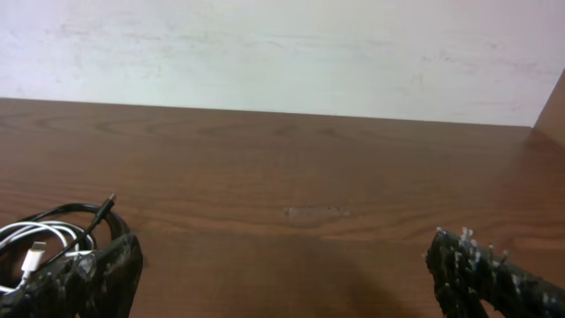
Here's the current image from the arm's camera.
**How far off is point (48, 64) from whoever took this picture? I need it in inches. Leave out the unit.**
22.6

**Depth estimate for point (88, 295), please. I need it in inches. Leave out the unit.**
2.7

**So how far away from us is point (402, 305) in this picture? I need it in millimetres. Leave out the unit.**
259

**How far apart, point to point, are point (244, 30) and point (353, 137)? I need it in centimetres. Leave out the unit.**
28.6

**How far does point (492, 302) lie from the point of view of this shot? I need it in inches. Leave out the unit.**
2.7

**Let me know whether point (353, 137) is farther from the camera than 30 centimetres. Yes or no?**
yes

